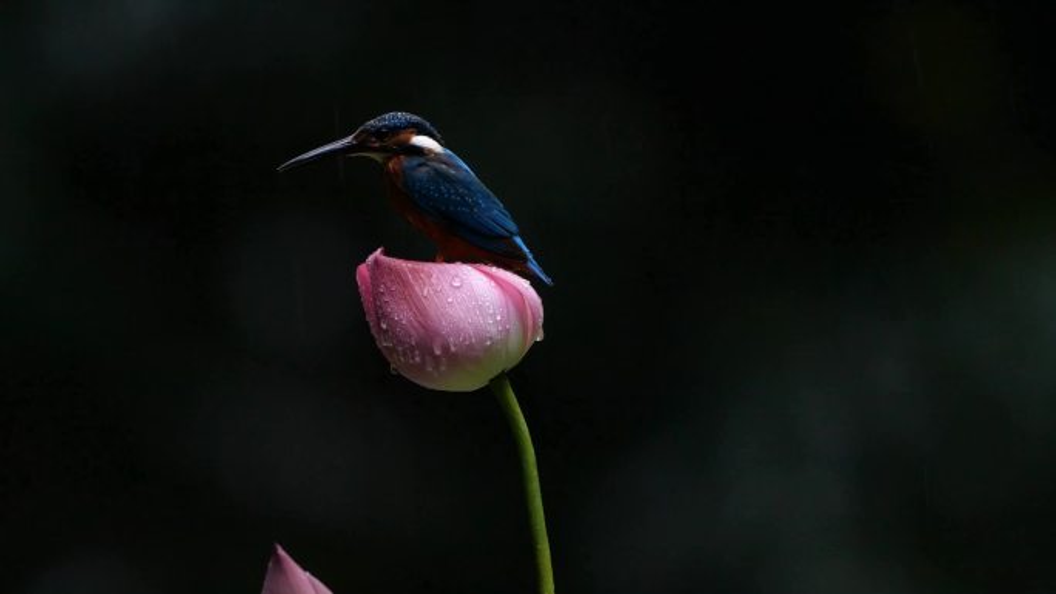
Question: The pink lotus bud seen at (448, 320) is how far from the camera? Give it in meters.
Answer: Approximately 0.939 m.

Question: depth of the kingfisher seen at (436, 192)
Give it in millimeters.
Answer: Approximately 1004 mm.

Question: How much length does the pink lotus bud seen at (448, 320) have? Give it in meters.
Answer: Approximately 0.086 m.

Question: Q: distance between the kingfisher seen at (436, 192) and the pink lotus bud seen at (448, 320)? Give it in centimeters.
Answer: Approximately 9.0 cm.

